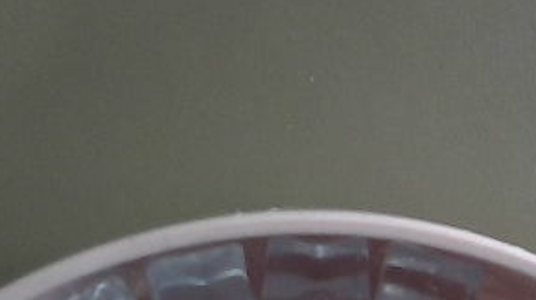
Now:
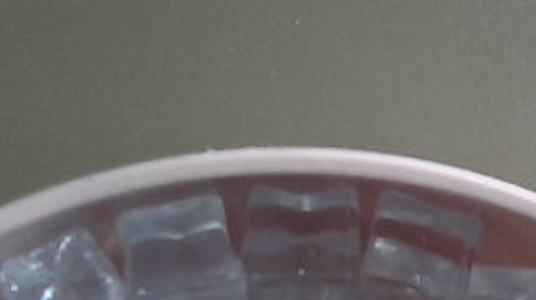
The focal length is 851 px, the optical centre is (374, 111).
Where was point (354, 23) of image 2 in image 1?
[364, 80]
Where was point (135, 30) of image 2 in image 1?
[161, 86]
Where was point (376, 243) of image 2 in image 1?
[385, 289]
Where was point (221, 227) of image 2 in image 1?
[242, 273]
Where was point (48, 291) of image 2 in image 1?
out of view
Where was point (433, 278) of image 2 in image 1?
out of view
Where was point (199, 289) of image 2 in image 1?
out of view
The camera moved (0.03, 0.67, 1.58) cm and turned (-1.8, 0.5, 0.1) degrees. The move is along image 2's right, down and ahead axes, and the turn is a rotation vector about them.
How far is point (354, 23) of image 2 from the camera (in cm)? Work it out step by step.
Same point in image 1: (364, 80)
Lens distortion: small
Corrected for the turn = (364, 80) rotated by (1.8, -0.5, -0.1) degrees = (356, 53)
Shift in y = 53 - 23 = 30 px
Pixels from centre = 53 - 111 = -58 px
Depth = (focal length · move down - pixels from centre · move ahead) / shift = (851 · 0.67 - (-58) · 1.58) / 30 = (570.17 - (-91.64)) / 30 = 661.81 / 30 = 22.1 cm
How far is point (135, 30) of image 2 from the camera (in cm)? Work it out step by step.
Same point in image 1: (161, 86)
Lens distortion: small
Corrected for the turn = (161, 86) rotated by (1.8, -0.5, -0.1) degrees = (153, 60)
Shift in y = 60 - 30 = 30 px
Pixels from centre = 60 - 111 = -51 px
Depth = (focal length · move down - pixels from centre · move ahead) / shift = (851 · 0.67 - (-51) · 1.58) / 30 = (570.17 - (-80.58)) / 30 = 650.75 / 30 = 21.7 cm
